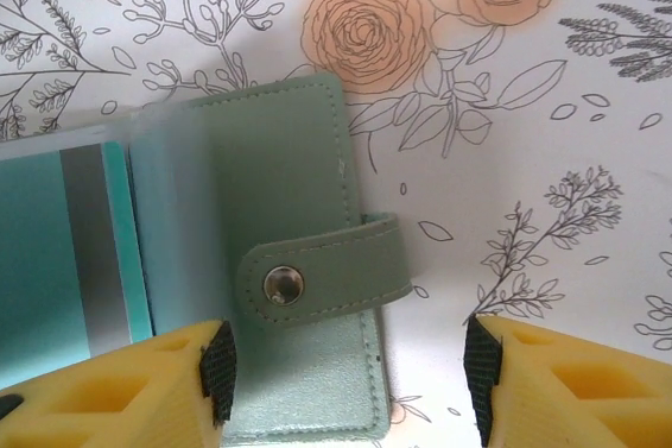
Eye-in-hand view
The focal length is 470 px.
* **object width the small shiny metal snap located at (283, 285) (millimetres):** 10
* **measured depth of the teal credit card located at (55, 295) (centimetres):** 14
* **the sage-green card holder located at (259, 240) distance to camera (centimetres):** 13
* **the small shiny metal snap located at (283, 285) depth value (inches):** 5
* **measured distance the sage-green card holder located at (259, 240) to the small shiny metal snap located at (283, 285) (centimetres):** 2
